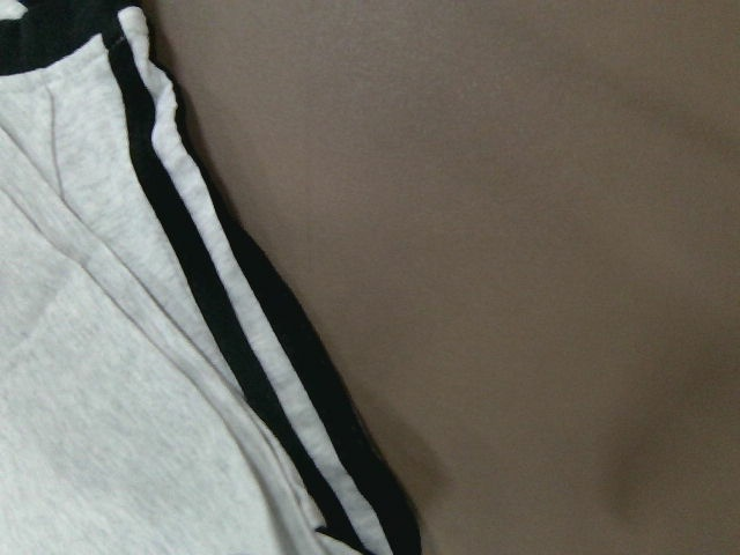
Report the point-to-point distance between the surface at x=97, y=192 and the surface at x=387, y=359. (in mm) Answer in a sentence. It's about 123 mm.
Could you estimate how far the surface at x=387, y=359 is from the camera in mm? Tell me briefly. Somewhere near 172 mm.
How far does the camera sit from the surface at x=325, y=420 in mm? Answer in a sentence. It's about 177 mm away.
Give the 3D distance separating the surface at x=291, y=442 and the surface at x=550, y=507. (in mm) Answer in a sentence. My estimate is 84 mm.
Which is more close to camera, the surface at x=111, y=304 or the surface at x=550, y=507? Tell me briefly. Should be the surface at x=550, y=507.
